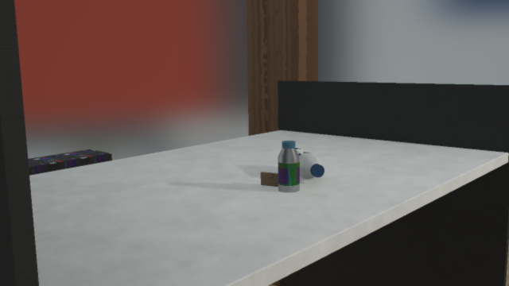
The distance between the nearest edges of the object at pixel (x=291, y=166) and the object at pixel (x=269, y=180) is 0.005m.
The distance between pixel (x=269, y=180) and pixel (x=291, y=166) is 0.090m.
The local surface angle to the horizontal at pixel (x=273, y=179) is 90 degrees.
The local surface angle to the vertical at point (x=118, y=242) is 90 degrees.
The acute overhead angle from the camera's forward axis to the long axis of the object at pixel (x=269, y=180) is 63 degrees.
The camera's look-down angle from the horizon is 9 degrees.
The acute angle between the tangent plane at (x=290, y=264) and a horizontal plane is 90 degrees.
